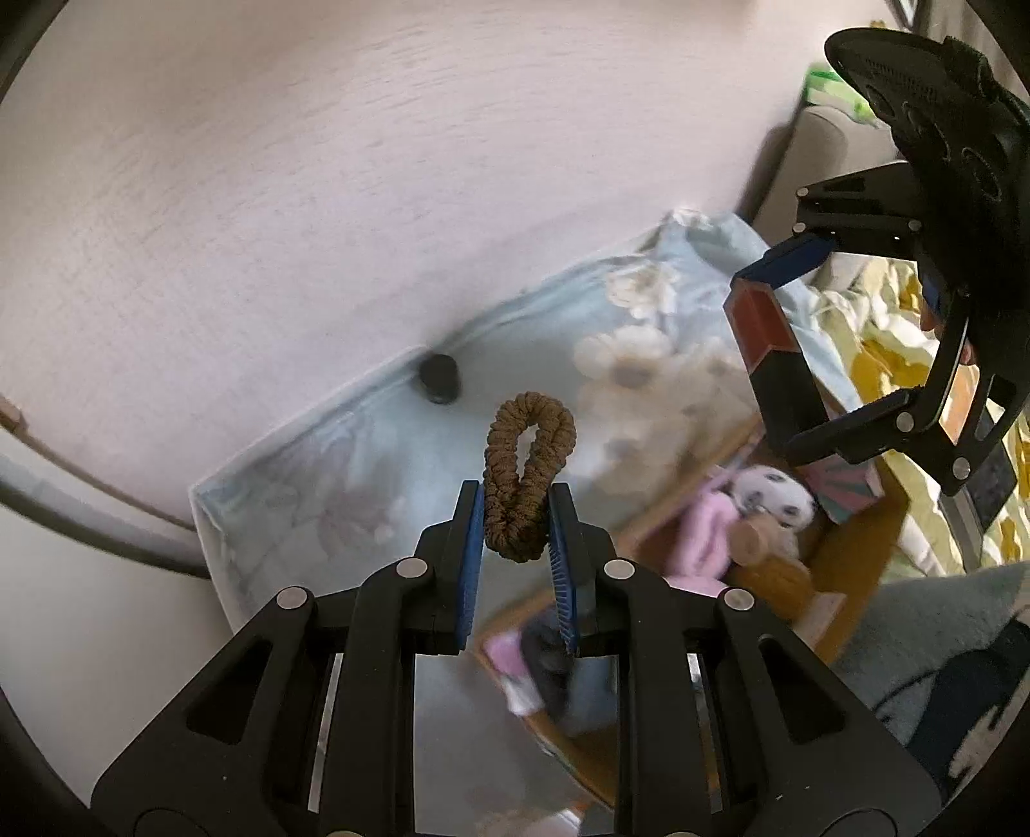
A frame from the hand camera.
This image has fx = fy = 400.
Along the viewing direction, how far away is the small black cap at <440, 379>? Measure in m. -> roughly 0.342 m
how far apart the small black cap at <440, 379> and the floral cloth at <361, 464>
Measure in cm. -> roughly 10.3 cm
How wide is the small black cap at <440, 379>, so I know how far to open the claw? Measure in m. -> roughly 0.044 m
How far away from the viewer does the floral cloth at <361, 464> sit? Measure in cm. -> roughly 32.7 cm
